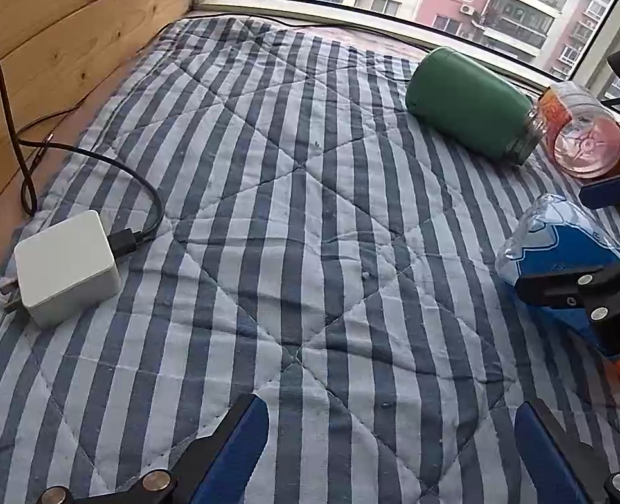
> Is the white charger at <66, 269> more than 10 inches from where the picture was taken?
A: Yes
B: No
B
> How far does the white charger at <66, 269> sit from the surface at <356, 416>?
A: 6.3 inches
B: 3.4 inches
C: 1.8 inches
A
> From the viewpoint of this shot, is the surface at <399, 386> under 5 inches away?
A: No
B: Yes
A
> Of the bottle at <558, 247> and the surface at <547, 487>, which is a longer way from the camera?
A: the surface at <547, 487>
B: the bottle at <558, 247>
B
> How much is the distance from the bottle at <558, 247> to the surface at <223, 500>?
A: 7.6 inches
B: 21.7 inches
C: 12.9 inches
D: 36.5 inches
A
